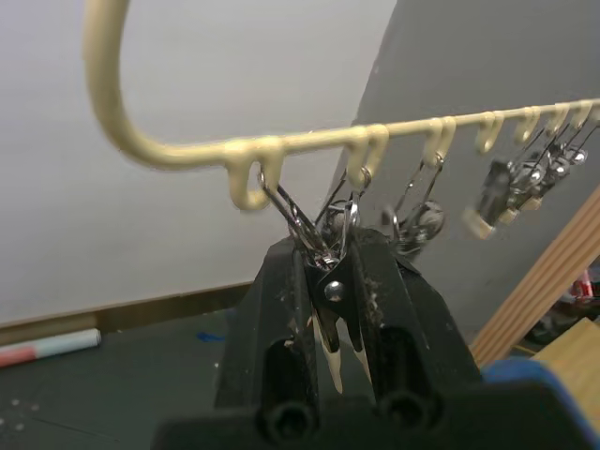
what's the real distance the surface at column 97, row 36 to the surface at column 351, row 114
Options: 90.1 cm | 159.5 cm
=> 90.1 cm
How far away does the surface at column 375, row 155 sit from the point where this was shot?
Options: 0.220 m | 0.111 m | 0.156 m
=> 0.111 m
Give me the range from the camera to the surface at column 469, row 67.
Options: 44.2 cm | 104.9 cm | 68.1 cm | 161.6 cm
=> 68.1 cm
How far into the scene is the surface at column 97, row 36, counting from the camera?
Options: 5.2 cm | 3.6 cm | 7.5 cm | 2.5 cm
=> 7.5 cm
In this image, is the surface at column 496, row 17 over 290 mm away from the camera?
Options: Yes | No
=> Yes
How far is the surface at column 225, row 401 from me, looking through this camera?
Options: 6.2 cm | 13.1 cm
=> 6.2 cm
